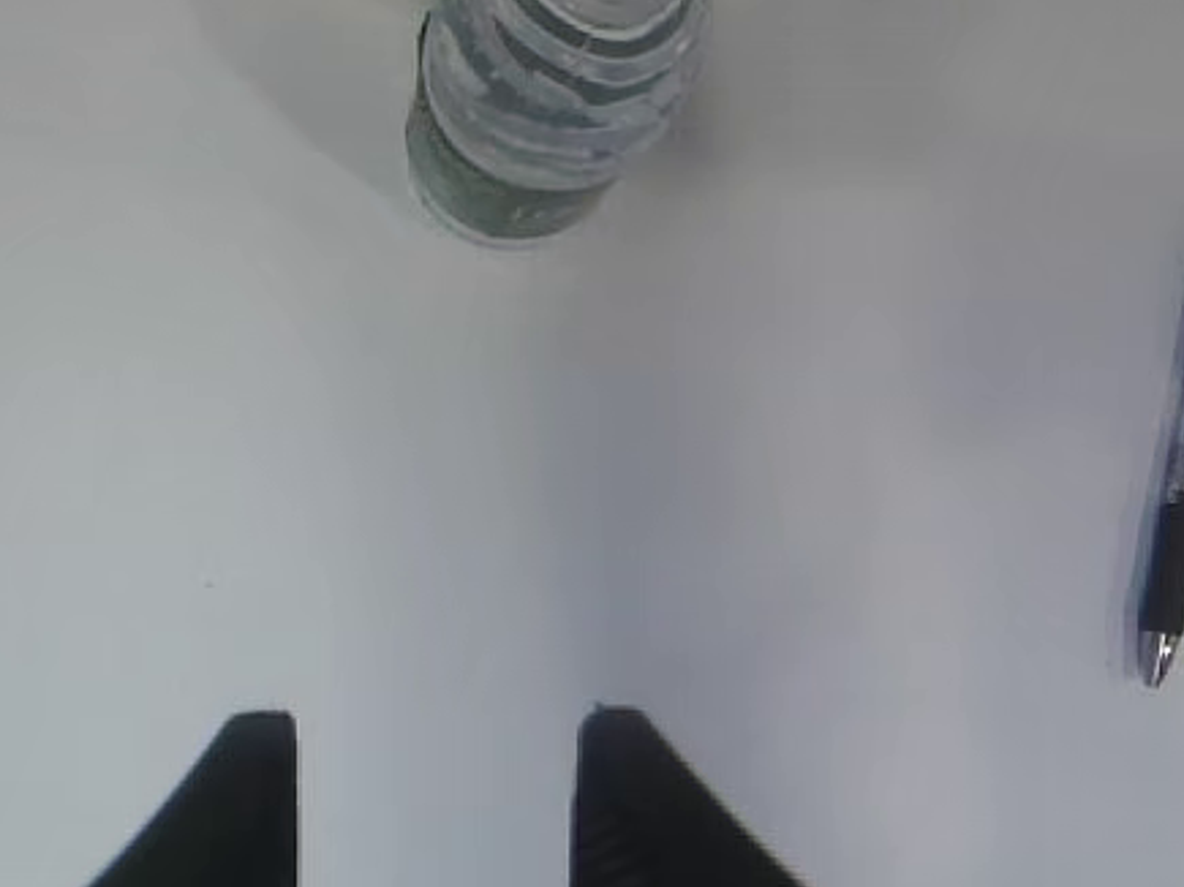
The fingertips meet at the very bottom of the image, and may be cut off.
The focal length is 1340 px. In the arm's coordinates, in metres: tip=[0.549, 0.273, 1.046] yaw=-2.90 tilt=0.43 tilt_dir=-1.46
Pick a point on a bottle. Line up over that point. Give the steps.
Bottle: at (562, 36)
Spot straight below the gripper: (365, 628)
Gap right in the picture ≈ 0.033 m
Gap up in the picture ≈ 0.124 m
Picture right, in the arm's axes = (cos(yaw), sin(yaw)) = (cos(-2.90), sin(-2.90)) = (-0.971, -0.239)
Picture up, in the arm's axes = (-sin(yaw), cos(yaw)) = (0.239, -0.971)
Move = gap right * picture right + gap up * picture up = 0.033 * (-0.971, -0.239) + 0.124 * (0.239, -0.971) = (-0.002, -0.128) m
Target = tip + move = (0.549, 0.273) + (-0.002, -0.128) = (0.547, 0.145) m
Distance to move = sqrt((-0.002)^2 + (-0.128)^2) = 0.128 m
Lined up already (within 0.02 m)? 0.128 >= 0.02, so no
